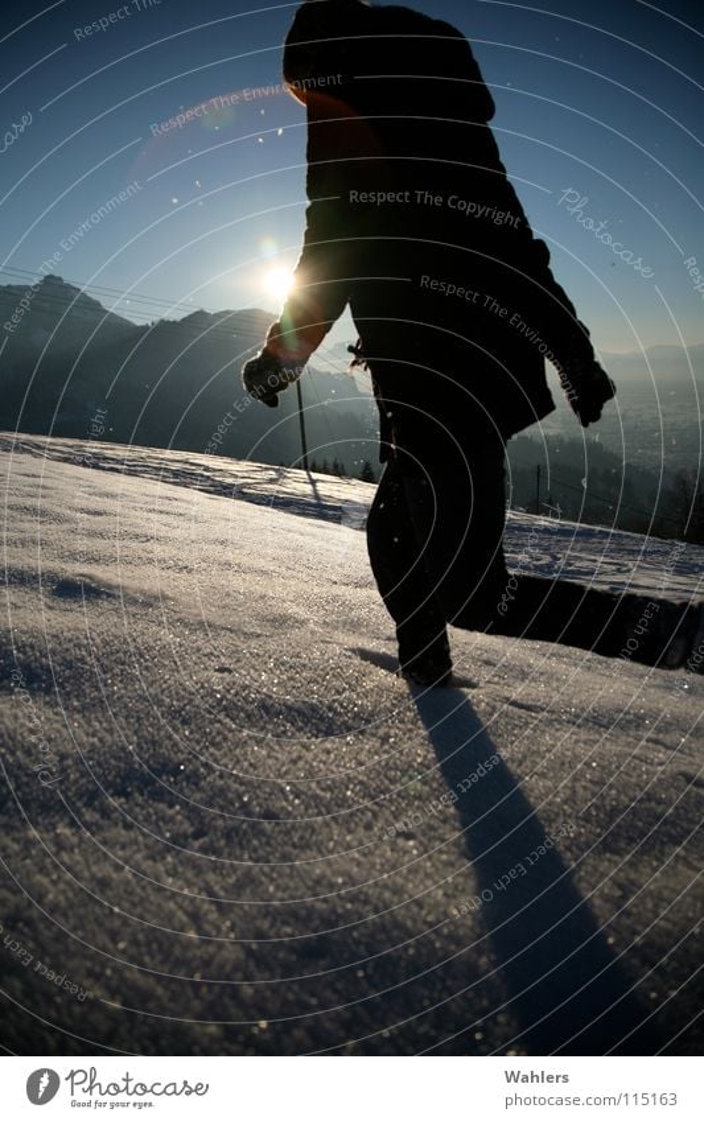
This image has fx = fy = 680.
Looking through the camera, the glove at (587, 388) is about 4.9 ft away.
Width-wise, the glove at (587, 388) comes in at 0.3 ft.
